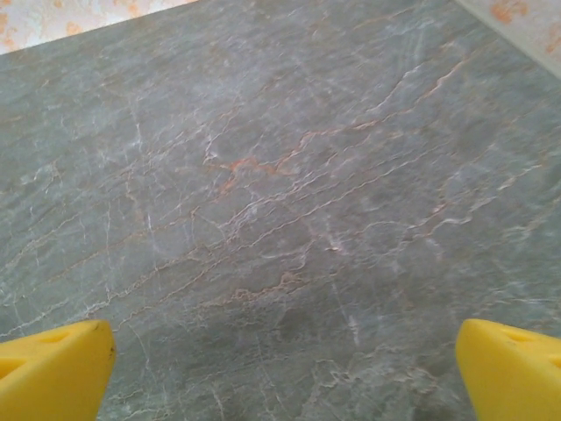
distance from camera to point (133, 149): 9.3 inches
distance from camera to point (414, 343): 5.4 inches
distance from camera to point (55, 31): 15.1 inches
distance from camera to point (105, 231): 7.8 inches
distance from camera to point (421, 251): 6.3 inches
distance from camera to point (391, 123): 8.4 inches
